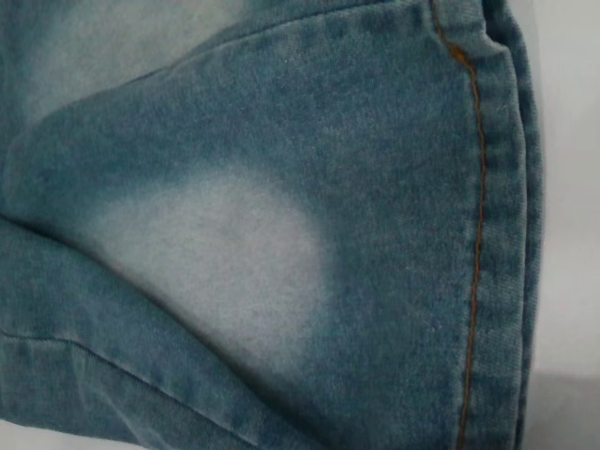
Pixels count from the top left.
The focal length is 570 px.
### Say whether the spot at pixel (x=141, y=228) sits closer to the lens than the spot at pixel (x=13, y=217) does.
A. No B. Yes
B. Yes

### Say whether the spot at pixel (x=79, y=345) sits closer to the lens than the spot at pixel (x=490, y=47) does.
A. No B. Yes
A. No

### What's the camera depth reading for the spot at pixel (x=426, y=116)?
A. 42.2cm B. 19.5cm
B. 19.5cm

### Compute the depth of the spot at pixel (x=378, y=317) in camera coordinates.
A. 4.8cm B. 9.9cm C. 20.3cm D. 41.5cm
C. 20.3cm

